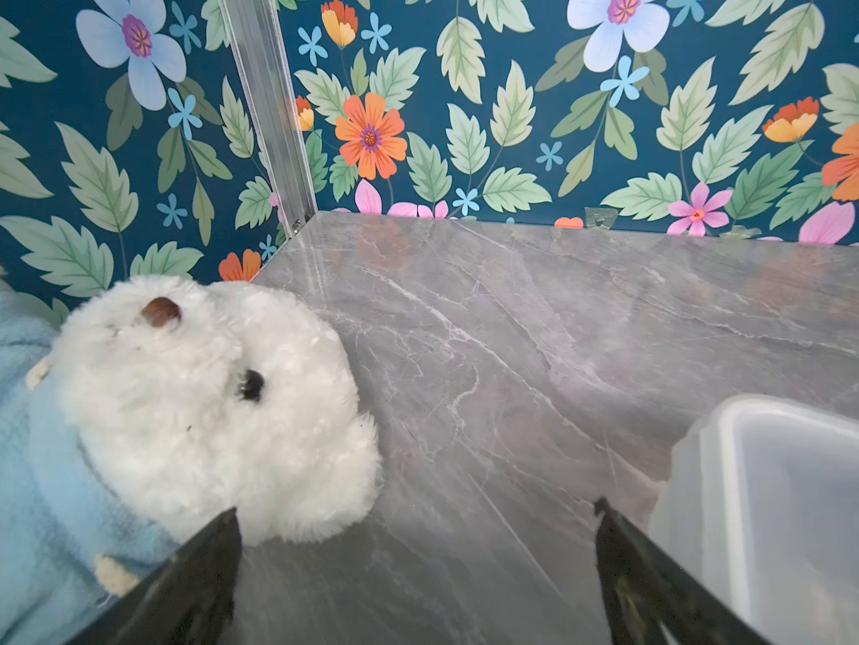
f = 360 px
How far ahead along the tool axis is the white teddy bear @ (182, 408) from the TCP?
3.9 cm
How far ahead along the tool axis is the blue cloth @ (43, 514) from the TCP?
1.5 cm
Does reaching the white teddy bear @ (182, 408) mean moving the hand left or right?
left
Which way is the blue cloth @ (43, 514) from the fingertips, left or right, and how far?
left: 12.3 cm
